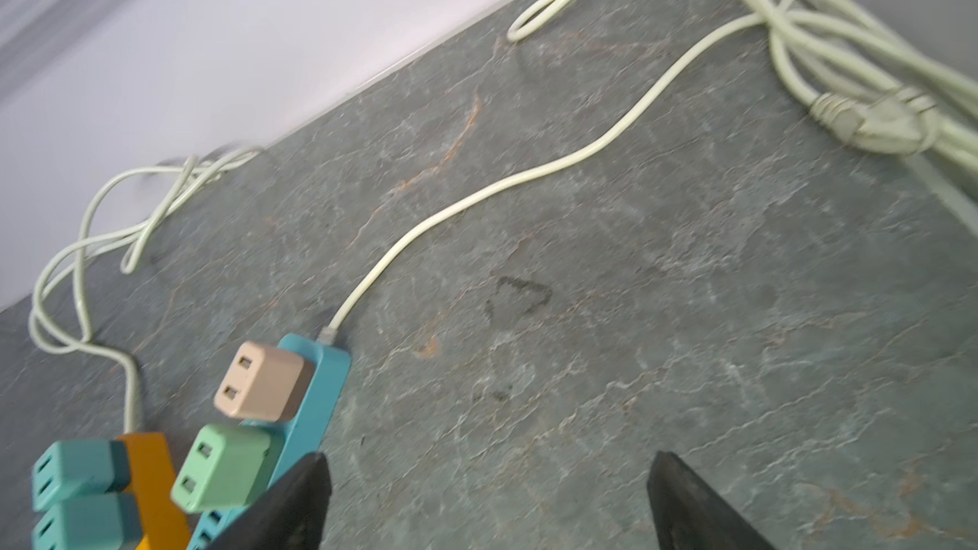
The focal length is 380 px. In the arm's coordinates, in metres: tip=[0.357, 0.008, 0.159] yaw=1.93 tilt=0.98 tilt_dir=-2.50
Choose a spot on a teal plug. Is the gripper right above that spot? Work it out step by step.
Teal plug: at (86, 533)
Where the gripper would land: (583, 466)
Gap right in the picture ≈ -0.314 m
Gap up in the picture ≈ -0.037 m
Picture right, in the arm's axes = (cos(yaw), sin(yaw)) = (cos(1.93), sin(1.93)) = (-0.352, 0.936)
Picture up, in the arm's axes = (-sin(yaw), cos(yaw)) = (-0.936, -0.352)
Move = gap right × picture right + gap up × picture up = -0.314 × (-0.352, 0.936) + (-0.037) × (-0.936, -0.352) = (0.145, -0.281) m
Target = tip + move = (0.357, 0.008) + (0.145, -0.281) = (0.502, -0.273) m
Length of the move = √(0.145² + (-0.281)²) = 0.316 m
Lined up (within 0.02 m)? 0.316 ≥ 0.02, so no
